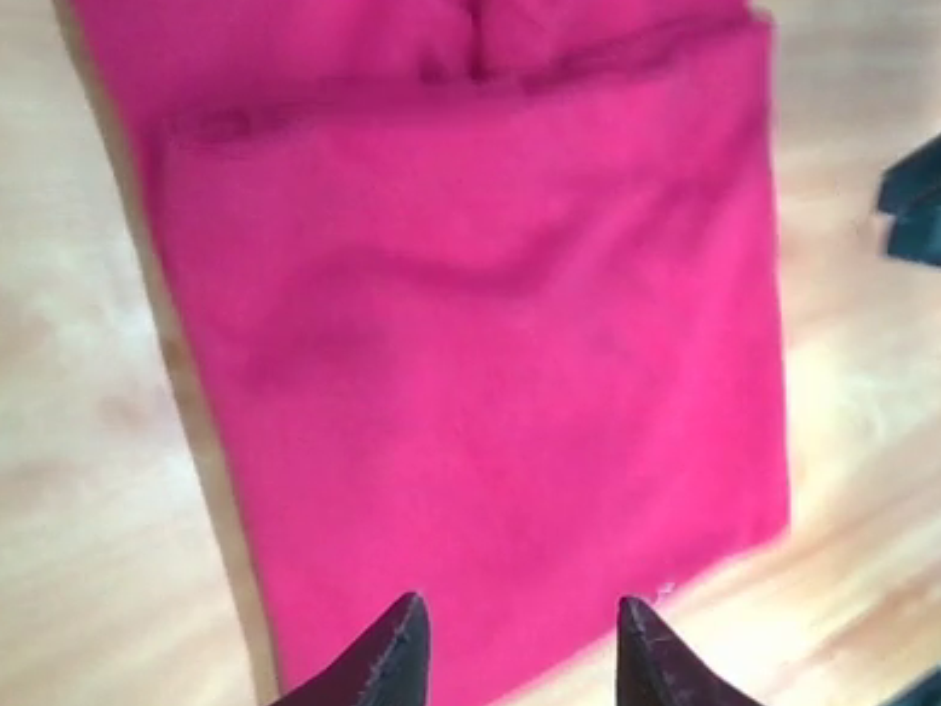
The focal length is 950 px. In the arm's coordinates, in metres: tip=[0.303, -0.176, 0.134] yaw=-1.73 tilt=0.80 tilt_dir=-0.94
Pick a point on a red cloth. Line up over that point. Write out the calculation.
Red cloth: at (453, 146)
Spot straight below the gripper: (255, 451)
Offset right in the image ~ 0.055 m
Offset up in the image ~ 0.073 m
Image right, in the arm's axes = (cos(yaw), sin(yaw)) = (cos(-1.73), sin(-1.73)) = (-0.159, -0.987)
Image up, in the arm's axes = (-sin(yaw), cos(yaw)) = (0.987, -0.159)
Move = offset right * image right + offset up * image up = 0.055 * (-0.159, -0.987) + 0.073 * (0.987, -0.159) = (0.063, -0.066) m
Target = tip + move = (0.303, -0.176) + (0.063, -0.066) = (0.366, -0.242) m
Length of the move = sqrt(0.063**2 + (-0.066)**2) = 0.091 m
Lined up before moving (within 0.02 m)? 0.091 >= 0.02, so no
